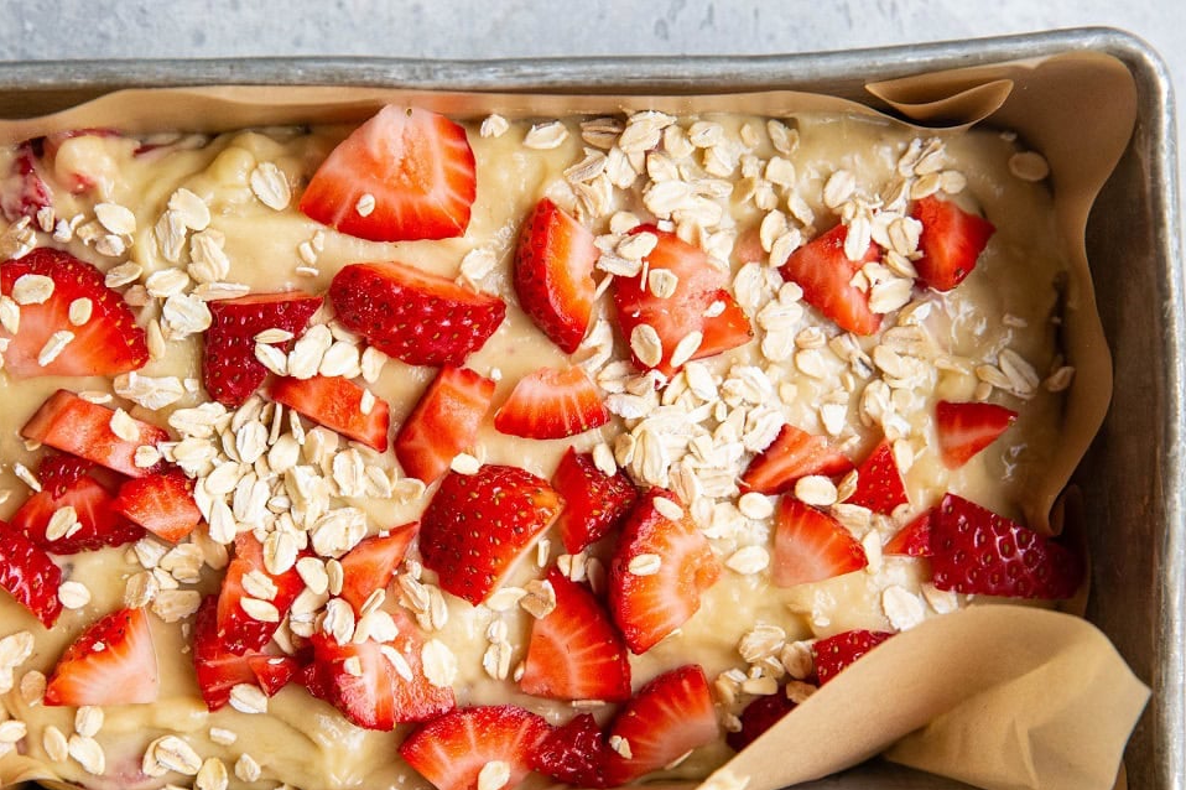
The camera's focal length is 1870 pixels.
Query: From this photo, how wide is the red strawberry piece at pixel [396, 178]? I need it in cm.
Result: 3.1 centimeters or so.
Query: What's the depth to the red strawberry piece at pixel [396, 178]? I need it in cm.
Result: About 32.2 centimeters from the camera.
